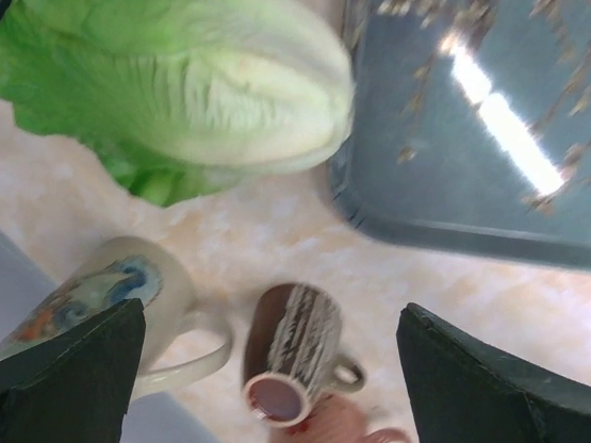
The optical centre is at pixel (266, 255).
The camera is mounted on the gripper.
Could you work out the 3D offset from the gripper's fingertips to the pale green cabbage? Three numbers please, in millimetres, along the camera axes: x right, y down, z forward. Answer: (-31, -94, 56)
